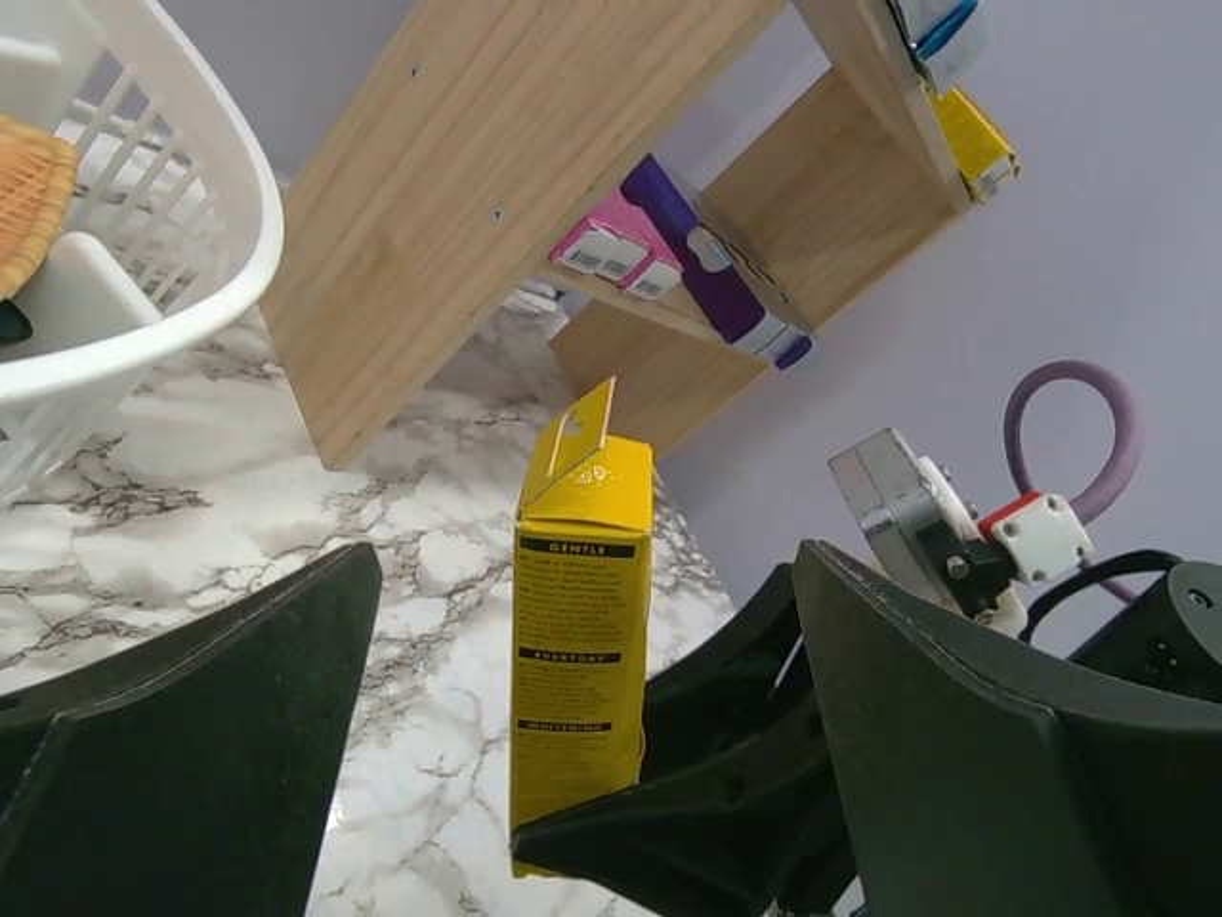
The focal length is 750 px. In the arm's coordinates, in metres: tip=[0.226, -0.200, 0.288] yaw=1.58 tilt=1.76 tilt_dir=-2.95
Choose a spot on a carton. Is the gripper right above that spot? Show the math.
Carton: at (583, 539)
Spot straight below the gripper: below the image
Gap right in the image: about 0.009 m
Gap up in the image: about 0.024 m
Image right, in the arm's axes = (cos(yaw), sin(yaw)) = (cos(1.58), sin(1.58)) = (-0.009, 1.000)
Image up, in the arm's axes = (-sin(yaw), cos(yaw)) = (-1.000, -0.009)
Move = gap right * image right + gap up * image up = 0.009 * (-0.009, 1.000) + 0.024 * (-1.000, -0.009) = (-0.024, 0.009) m
New position = tip + move = (0.226, -0.200) + (-0.024, 0.009) = (0.202, -0.191) m
Length of the move = sqrt((-0.024)^2 + 0.009^2) = 0.026 m
Lined up (within 0.02 m)? 0.026 >= 0.02, so no
